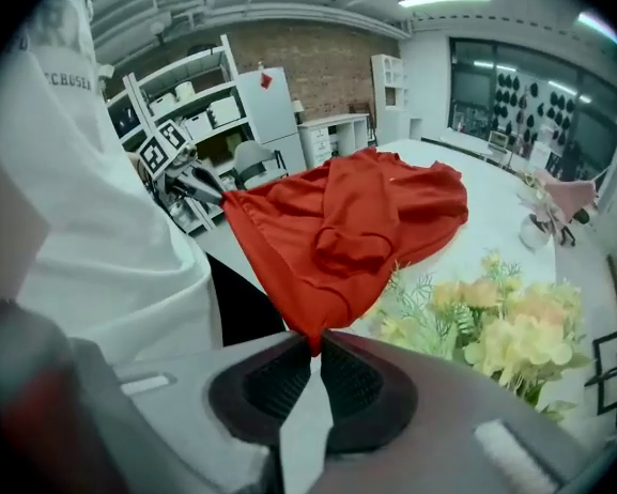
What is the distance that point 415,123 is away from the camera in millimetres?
2792

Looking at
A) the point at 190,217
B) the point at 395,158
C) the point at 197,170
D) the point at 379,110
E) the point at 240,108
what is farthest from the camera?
the point at 379,110

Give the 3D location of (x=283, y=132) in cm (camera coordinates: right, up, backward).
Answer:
(-31.5, 143.7, -178.2)

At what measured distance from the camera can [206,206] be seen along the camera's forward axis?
1.781 m

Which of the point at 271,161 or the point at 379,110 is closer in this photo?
the point at 271,161

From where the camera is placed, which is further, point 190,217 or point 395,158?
point 190,217

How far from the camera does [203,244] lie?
1793 mm

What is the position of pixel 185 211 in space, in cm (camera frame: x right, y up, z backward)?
(-143.7, 42.6, -162.7)

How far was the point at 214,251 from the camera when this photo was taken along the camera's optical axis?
165.8 cm

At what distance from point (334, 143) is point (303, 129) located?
3.038 ft

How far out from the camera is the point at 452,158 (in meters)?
0.401

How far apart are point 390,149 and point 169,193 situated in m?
0.696

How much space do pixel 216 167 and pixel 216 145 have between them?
0.266 meters

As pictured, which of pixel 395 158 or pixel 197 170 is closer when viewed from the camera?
pixel 197 170

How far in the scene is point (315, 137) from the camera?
2.069 metres

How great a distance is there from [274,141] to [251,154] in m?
0.449

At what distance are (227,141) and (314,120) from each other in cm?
148.7

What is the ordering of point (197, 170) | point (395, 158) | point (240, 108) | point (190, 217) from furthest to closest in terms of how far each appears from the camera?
point (190, 217)
point (240, 108)
point (395, 158)
point (197, 170)

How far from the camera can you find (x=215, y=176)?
32.3 centimetres

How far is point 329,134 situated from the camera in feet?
8.583

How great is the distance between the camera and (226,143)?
171.9 centimetres

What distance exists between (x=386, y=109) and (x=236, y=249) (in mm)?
3695

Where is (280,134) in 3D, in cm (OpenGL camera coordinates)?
(-35.3, 140.1, -177.7)
